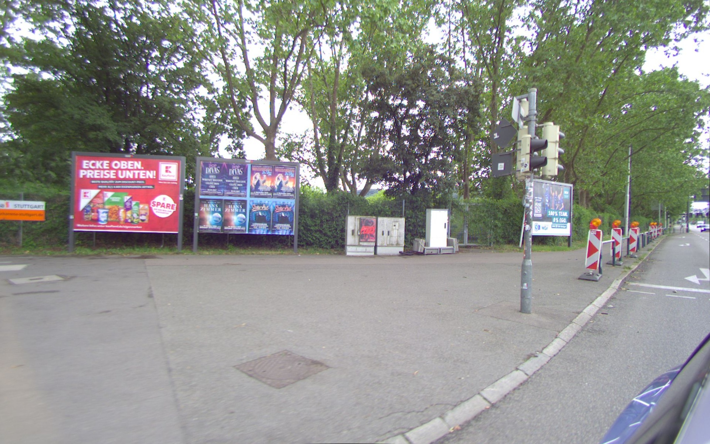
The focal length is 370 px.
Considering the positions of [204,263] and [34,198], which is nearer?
[204,263]

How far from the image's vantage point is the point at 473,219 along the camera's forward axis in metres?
17.9

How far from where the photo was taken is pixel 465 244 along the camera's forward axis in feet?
58.7

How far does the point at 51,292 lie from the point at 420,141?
44.0ft

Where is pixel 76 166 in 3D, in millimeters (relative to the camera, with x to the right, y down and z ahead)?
(-9741, -1751, 13079)

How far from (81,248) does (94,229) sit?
114cm

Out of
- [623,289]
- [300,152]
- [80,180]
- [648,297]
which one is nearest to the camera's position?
[648,297]

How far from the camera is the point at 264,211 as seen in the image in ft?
46.0

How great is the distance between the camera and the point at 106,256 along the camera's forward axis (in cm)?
1223

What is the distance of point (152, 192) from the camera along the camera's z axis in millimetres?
13390

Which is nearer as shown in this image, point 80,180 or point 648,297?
point 648,297

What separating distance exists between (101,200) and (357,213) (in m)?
9.71

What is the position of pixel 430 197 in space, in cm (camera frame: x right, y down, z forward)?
(360, -87, 1653)

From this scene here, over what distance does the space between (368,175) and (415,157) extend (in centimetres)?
223

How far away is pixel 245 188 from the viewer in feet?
45.7

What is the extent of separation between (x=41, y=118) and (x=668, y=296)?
102 ft

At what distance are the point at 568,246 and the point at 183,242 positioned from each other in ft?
60.0

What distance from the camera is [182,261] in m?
10.9

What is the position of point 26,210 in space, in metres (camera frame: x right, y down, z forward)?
(-12.28, -0.26, 13.91)

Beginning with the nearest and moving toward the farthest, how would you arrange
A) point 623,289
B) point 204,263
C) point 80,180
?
point 623,289, point 204,263, point 80,180

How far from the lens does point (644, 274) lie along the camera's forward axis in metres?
11.2

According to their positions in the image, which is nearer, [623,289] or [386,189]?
[623,289]

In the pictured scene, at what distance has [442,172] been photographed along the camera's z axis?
15.8 meters
